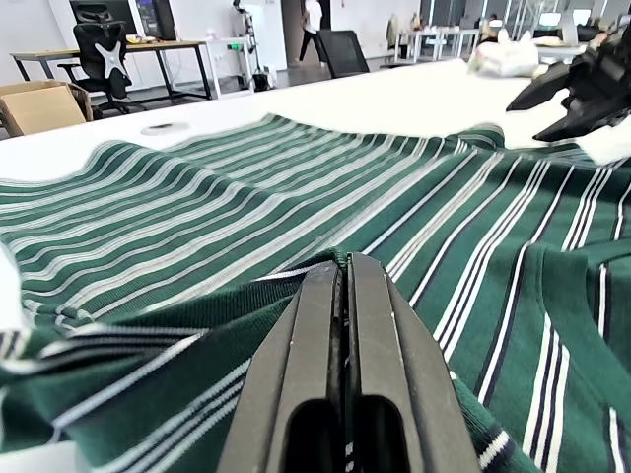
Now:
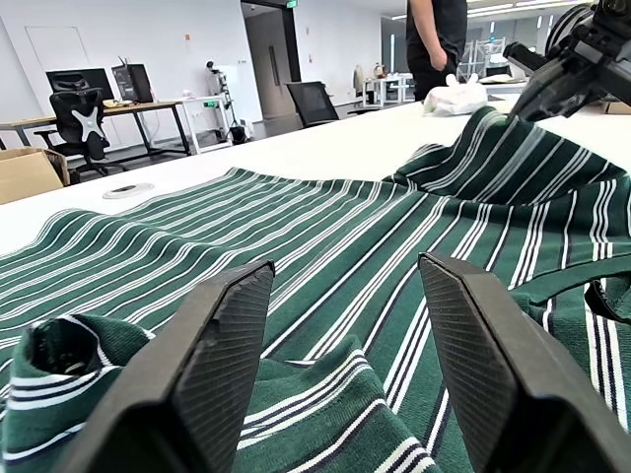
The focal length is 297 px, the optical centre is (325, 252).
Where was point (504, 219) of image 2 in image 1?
[557, 185]
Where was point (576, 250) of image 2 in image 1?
[629, 223]
